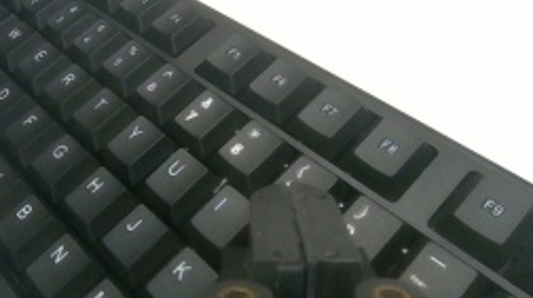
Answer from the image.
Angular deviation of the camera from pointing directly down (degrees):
36
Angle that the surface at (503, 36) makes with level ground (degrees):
0
